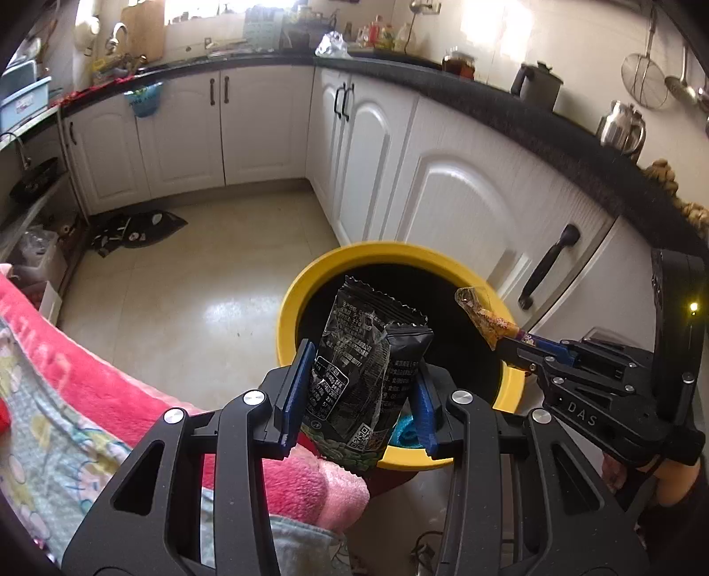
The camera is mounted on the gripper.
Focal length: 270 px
(1) From this vantage point, how far off is the point at (247, 223) in centimetres? A rough figure will do.
Solution: 115 cm
(2) From the point at (494, 114), how far is the point at (247, 223) in centimetres? A rough figure will do.
Solution: 111 cm
(3) the depth at the point at (494, 114) in centimetres? A rough figure will do.
Solution: 25 cm
(4) Measure the straight-line distance from the point at (274, 363) to the point at (283, 120). Report lengths in centimetres. A rough figure will do.
Solution: 102 cm
(5) closer one? the point at (274, 363) / the point at (288, 52)
Solution: the point at (274, 363)
